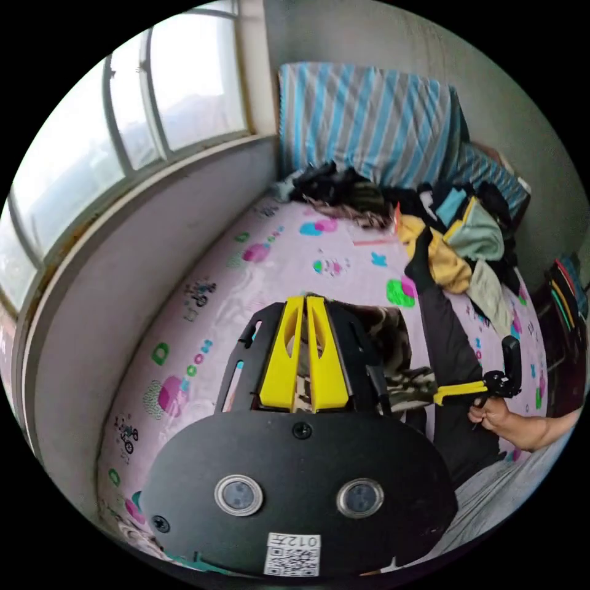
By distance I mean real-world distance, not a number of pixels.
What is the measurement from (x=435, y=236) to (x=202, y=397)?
1531mm

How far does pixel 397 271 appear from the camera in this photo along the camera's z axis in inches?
34.63

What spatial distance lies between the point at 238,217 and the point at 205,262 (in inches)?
20.07

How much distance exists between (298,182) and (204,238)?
0.815m

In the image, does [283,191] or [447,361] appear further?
[283,191]

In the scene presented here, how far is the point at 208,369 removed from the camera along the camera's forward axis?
655 millimetres

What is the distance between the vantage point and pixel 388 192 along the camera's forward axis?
1.203 metres

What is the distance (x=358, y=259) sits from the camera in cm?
94.2

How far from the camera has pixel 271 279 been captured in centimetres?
89.9

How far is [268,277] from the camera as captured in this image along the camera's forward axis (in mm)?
906

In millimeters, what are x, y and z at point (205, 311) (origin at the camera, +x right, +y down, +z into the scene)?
(-476, 58, 815)

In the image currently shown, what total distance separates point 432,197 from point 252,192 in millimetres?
1497

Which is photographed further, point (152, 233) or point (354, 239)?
point (354, 239)

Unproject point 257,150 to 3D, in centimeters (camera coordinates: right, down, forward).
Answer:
(-34.7, -127.7, 113.4)

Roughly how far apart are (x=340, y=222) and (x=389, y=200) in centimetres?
53.7

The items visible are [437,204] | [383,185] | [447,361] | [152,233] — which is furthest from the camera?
[383,185]

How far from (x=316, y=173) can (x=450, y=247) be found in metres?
1.035

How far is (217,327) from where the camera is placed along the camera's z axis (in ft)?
2.501

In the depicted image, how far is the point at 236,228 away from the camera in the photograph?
1.191m

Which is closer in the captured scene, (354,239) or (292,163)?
(354,239)

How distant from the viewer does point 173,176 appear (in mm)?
615

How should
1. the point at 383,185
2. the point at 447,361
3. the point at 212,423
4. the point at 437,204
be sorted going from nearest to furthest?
the point at 212,423, the point at 447,361, the point at 437,204, the point at 383,185

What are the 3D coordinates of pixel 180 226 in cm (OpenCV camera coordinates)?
(-67.5, -42.5, 81.1)
